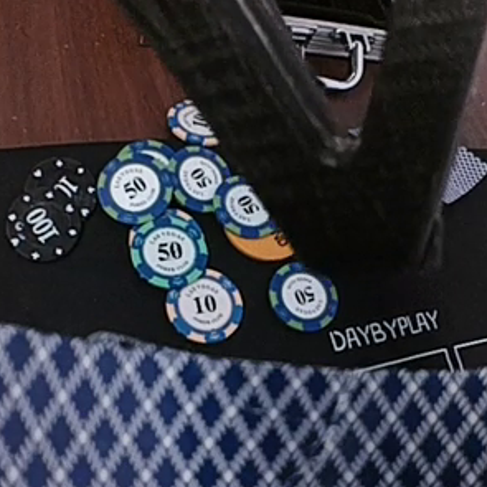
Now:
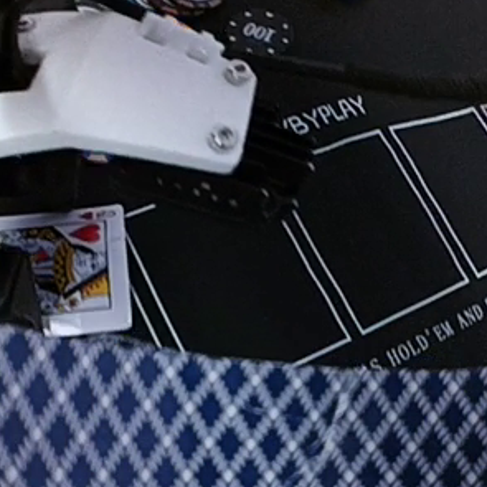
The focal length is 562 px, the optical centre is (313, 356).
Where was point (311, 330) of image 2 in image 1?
out of view
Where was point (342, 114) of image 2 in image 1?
[417, 328]
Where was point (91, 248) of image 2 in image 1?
hidden
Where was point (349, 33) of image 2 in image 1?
[436, 236]
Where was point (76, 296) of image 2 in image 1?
hidden
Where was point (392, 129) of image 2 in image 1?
[456, 348]
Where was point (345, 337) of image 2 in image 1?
out of view
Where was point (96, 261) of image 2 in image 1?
hidden
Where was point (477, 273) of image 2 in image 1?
out of view
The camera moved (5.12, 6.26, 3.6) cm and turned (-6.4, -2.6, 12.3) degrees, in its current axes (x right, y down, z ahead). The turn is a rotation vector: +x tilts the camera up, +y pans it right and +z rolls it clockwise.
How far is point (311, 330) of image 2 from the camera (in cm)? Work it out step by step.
Match in image 1: out of view, so can't triangulate
Depth by eye ≈ 24.6 cm
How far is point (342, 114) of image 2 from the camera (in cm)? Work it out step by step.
Match in image 1: (417, 328)
Lens distortion: too large to triangulate
Depth by eye ≈ 28.2 cm
